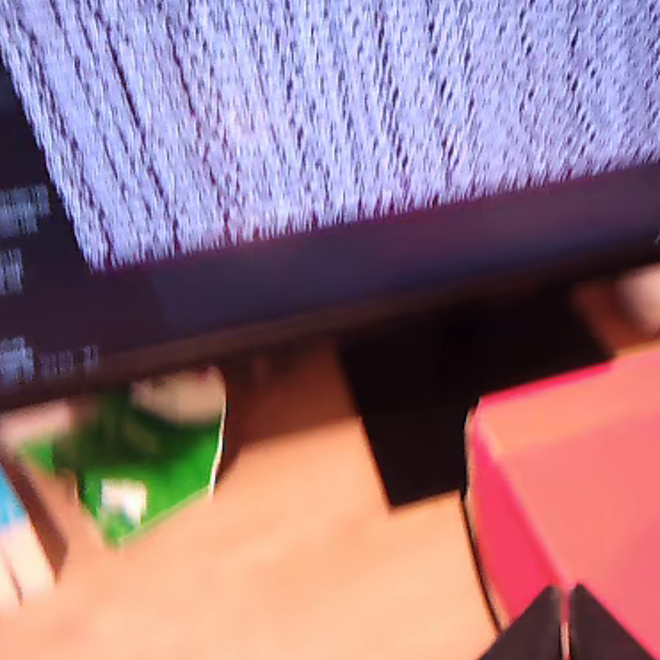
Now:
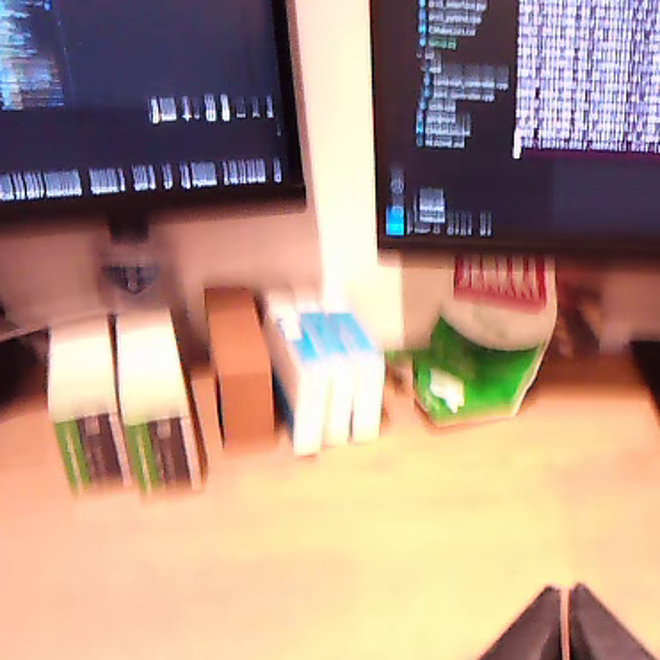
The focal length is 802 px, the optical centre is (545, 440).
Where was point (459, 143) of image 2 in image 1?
[15, 284]
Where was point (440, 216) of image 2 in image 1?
[27, 364]
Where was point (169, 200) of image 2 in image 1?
out of view
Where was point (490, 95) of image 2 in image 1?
[31, 220]
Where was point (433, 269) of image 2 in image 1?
hidden
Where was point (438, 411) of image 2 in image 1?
[119, 532]
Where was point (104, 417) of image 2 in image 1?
out of view
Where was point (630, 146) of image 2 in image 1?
[237, 236]
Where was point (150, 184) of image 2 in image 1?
out of view
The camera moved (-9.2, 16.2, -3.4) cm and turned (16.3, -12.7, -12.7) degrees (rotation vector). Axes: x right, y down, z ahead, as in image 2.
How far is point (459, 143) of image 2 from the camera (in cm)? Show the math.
Same point in image 1: (15, 284)
Lens distortion: small
With the camera's turn undone = (15, 284) rotated by (-16.3, 12.7, 12.7) degrees = (268, 438)
Shift in y = 438 - 143 = 295 px
Pixels from centre = 438 - 440 = -2 px
Depth = (focal length · move down - pixels from centre · move ahead) / shift = (802 · 16.2 - (-2) · (-3.4)) / 295 = (12992.4 - 6.8) / 295 = 12985.6 / 295 = 44.0 cm
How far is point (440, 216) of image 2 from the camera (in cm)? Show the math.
Same point in image 1: (27, 364)
Lens distortion: small
With the camera's turn undone = (27, 364) rotated by (-16.3, 12.7, 12.7) degrees = (253, 506)
Shift in y = 506 - 216 = 290 px
Pixels from centre = 506 - 440 = 66 px
Depth = (focal length · move down - pixels from centre · move ahead) / shift = (802 · 16.2 - 66 · (-3.4)) / 290 = (12992.4 - (-224.4)) / 290 = 13216.8 / 290 = 45.6 cm
